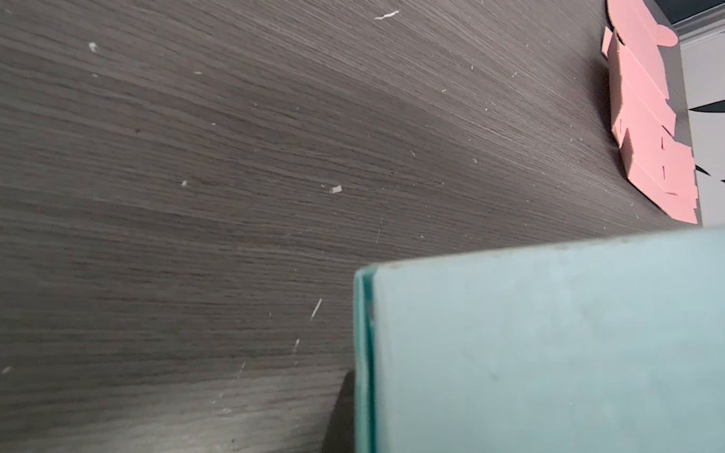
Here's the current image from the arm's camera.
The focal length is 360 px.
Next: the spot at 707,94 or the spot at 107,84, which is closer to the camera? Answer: The spot at 107,84
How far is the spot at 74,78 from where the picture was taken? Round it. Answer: 13 centimeters
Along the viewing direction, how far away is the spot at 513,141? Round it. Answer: 29 centimeters
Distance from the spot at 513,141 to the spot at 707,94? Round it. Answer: 66 centimeters
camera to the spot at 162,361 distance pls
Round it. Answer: 15 centimeters
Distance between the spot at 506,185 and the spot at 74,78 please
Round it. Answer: 27 centimeters
